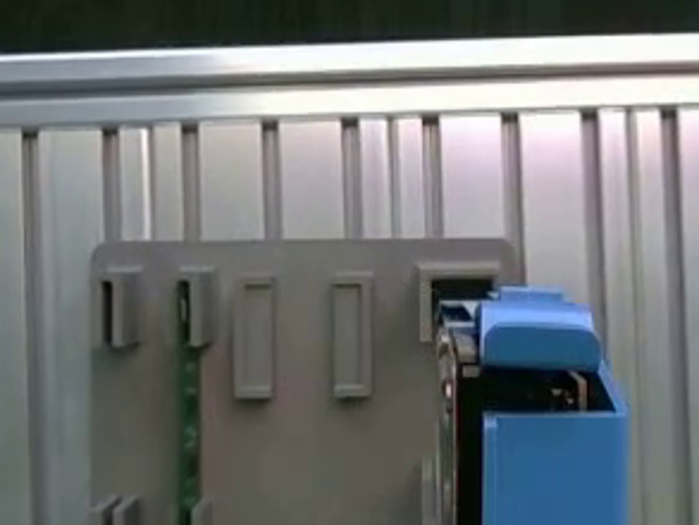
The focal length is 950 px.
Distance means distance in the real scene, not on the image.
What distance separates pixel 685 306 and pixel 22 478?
0.337 metres

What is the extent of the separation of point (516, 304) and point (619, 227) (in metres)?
0.336

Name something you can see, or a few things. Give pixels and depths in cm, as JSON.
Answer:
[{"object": "grey plate", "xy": [297, 445], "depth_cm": 46.2}, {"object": "thin green board", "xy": [192, 418], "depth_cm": 45.8}]

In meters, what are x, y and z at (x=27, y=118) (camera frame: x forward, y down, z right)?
(0.481, -0.071, -0.156)

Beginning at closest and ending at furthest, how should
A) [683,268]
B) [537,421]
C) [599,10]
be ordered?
[537,421]
[683,268]
[599,10]

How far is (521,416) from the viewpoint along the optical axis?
119mm

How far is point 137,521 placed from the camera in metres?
0.466

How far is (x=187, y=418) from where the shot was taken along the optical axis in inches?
17.95

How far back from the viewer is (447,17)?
127.4 centimetres

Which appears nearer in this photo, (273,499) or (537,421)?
(537,421)

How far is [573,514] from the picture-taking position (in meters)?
0.119

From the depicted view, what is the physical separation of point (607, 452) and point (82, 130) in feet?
1.335

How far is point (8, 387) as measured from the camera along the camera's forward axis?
485 mm

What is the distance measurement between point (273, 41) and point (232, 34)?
5.6 centimetres

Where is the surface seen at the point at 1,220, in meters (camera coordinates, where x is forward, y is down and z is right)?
(0.485, -0.021, -0.169)

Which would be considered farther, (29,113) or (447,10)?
(447,10)

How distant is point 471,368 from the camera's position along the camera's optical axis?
13.0 cm

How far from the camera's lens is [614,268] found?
45.8 centimetres
